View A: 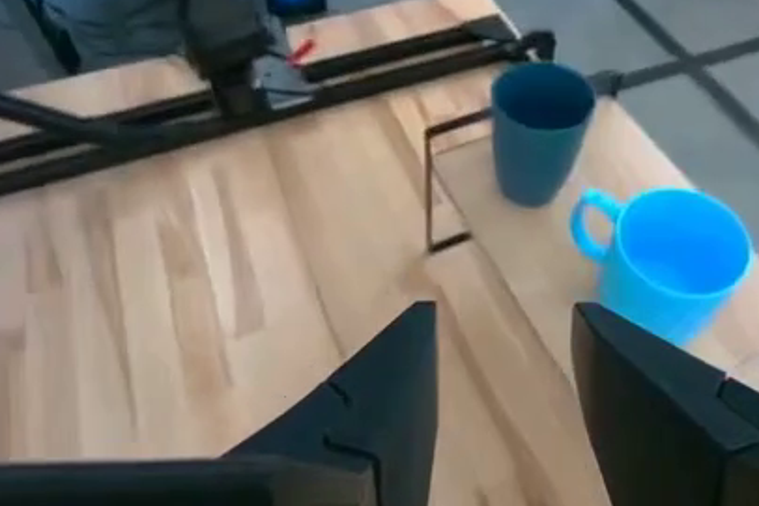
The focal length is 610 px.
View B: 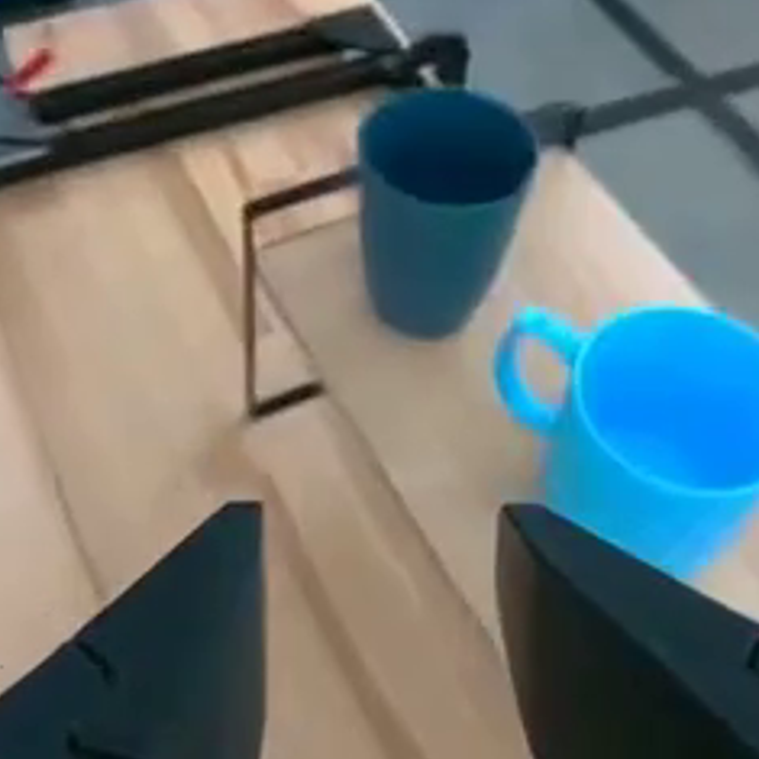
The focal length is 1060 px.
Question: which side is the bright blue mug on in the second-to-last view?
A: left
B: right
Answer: B

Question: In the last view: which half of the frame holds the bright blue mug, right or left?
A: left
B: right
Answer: B

